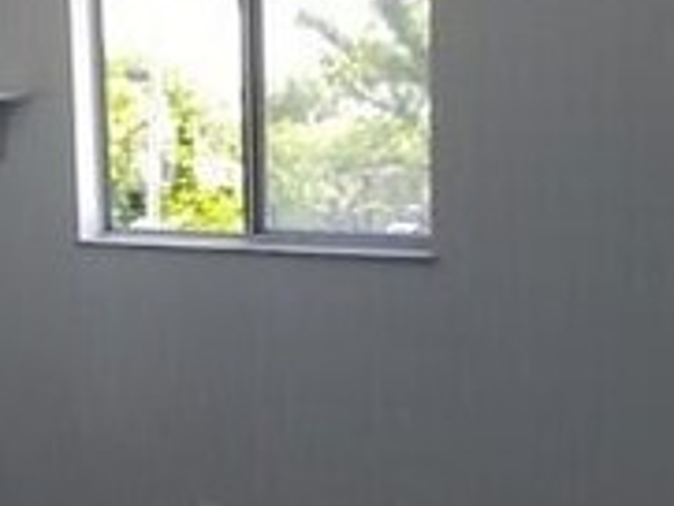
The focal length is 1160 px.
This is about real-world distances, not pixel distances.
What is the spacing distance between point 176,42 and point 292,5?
42 centimetres

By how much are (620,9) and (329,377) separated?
112 centimetres

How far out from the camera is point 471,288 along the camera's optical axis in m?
2.75

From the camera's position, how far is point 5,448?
12.2 ft

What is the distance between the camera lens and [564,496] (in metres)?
2.68

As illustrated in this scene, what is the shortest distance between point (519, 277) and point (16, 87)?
173cm

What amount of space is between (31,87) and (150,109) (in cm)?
40

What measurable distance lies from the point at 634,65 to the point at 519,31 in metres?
0.27

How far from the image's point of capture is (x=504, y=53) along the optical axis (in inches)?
105

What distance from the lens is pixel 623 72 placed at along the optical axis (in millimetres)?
2520

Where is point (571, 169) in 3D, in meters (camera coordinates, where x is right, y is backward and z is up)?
(0.49, -2.59, 0.18)

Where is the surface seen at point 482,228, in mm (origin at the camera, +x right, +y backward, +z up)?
(317, -2726, 52)

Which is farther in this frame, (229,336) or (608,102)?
(229,336)

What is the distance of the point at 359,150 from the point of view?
3.02 metres

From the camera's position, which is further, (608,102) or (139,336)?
(139,336)

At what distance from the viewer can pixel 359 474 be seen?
298cm

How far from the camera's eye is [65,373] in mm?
3541

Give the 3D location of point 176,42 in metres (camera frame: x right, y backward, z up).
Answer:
(-0.47, -3.36, 0.61)

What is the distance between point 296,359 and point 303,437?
0.69ft

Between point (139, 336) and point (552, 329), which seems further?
point (139, 336)

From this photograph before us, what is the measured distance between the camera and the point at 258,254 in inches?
122
